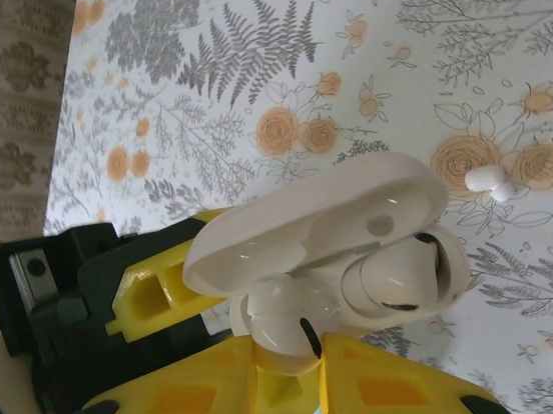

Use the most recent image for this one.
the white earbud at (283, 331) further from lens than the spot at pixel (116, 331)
no
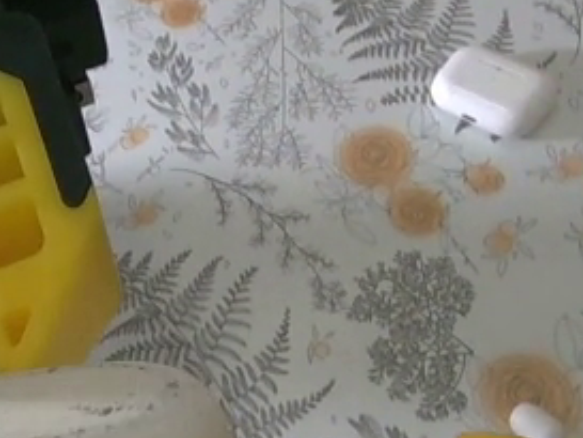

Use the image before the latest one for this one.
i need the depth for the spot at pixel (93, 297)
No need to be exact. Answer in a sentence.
The camera is separated from the spot at pixel (93, 297) by 11 cm.
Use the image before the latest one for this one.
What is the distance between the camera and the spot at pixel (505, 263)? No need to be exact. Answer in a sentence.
From the lens, the spot at pixel (505, 263) is about 23 cm away.
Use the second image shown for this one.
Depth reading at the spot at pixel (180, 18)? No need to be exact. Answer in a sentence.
The spot at pixel (180, 18) lies at roughly 55 cm from the camera.
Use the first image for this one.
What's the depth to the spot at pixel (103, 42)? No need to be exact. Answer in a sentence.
The spot at pixel (103, 42) is at a depth of 47 cm.
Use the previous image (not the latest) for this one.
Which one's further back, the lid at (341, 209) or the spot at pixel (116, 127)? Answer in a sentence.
Of the lid at (341, 209) and the spot at pixel (116, 127), the one farther from the camera is the spot at pixel (116, 127).
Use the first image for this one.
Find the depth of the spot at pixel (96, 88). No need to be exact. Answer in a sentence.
The estimated depth of the spot at pixel (96, 88) from the camera is 48 cm.
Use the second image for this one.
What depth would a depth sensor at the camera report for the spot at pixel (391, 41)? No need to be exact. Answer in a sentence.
Looking through the camera, the spot at pixel (391, 41) is about 51 cm away.
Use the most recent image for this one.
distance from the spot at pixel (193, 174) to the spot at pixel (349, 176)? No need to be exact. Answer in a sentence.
The actual distance between the spot at pixel (193, 174) and the spot at pixel (349, 176) is close to 9 cm.
